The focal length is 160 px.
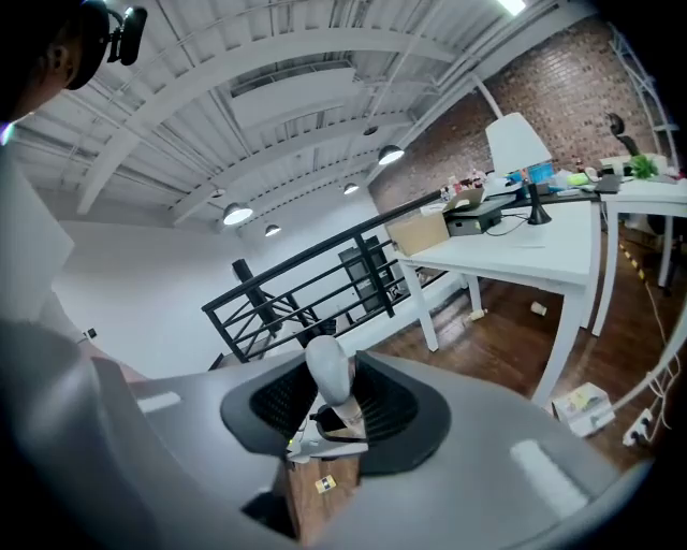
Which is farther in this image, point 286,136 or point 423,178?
point 423,178

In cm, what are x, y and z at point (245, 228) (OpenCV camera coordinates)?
(-353.9, -160.4, 549.3)

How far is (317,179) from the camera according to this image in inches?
170.04

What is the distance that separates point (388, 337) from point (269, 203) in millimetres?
4505

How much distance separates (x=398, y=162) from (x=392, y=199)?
1.428 meters

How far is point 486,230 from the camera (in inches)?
20.23

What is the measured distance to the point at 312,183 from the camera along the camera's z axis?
14.179ft

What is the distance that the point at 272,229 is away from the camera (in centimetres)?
460.5

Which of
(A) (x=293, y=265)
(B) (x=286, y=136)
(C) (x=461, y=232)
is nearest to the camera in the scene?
(C) (x=461, y=232)

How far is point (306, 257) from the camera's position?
1.223 meters

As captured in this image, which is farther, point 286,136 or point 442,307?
point 286,136

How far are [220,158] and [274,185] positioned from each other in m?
2.054

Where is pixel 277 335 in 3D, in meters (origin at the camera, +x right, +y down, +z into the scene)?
(-0.898, 0.938, 2.173)

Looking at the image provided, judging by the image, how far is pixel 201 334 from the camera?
2.142 metres

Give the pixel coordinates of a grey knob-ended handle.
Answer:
(330, 371)

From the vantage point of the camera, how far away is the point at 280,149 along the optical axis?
93.62 inches

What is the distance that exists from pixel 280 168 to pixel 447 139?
3674 mm

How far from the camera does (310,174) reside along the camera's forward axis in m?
4.257
